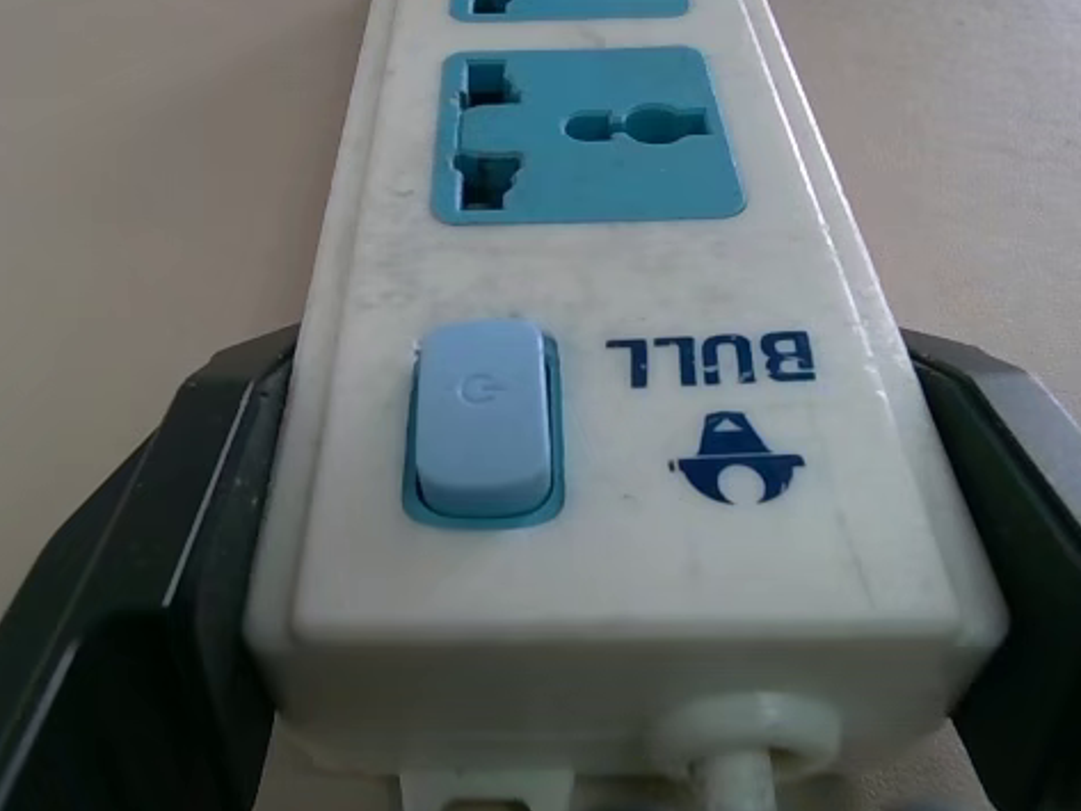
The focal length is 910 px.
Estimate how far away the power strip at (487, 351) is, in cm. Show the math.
True span ≈ 5.8 cm
Opposite edges: (281, 431), (849, 213)
Apparent span = √((849 − 281)² + (431 − 213)²) = 608 px
Depth = focal length × true span ÷ apparent span = 910 × 5.8 ÷ 608 = 8.7 cm
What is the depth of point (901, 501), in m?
0.068
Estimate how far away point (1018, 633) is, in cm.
6.4
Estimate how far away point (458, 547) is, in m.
0.067
